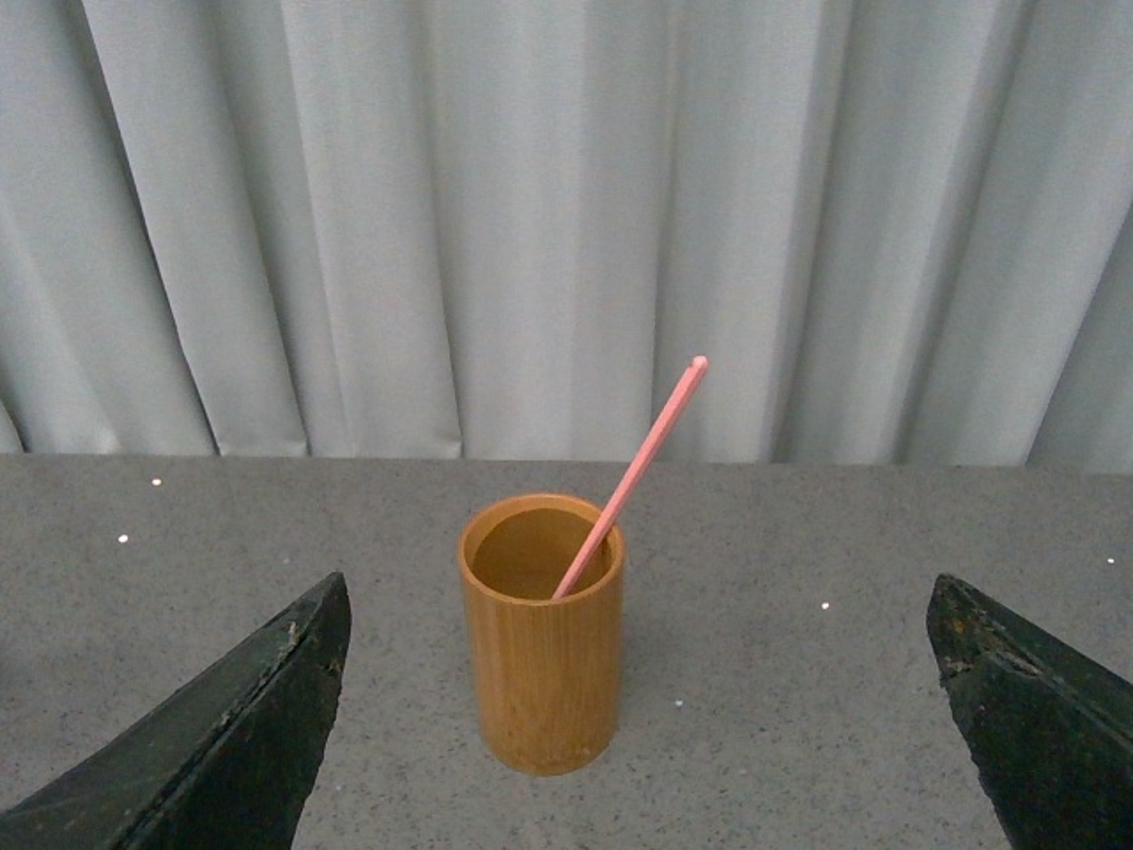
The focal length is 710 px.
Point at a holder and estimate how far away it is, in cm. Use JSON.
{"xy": [544, 659], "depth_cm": 33.2}
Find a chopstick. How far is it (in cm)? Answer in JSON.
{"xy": [631, 479], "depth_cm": 34.3}
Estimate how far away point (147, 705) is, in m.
0.417
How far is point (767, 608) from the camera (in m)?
0.484
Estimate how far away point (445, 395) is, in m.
0.618
